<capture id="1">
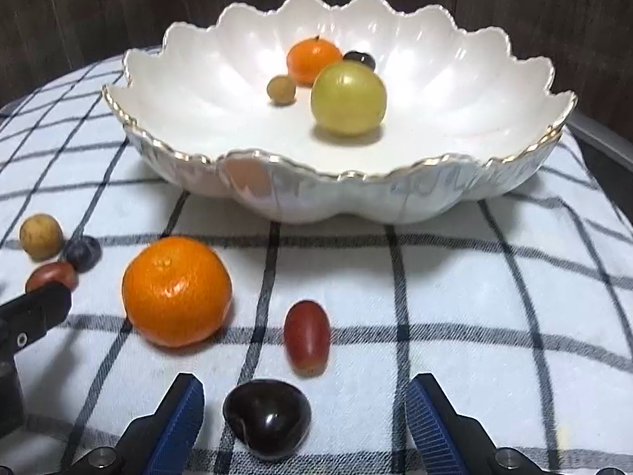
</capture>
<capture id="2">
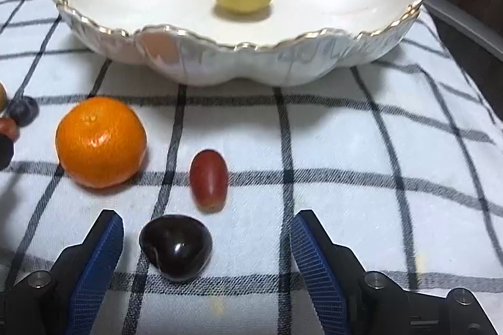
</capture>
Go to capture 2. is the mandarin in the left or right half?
left
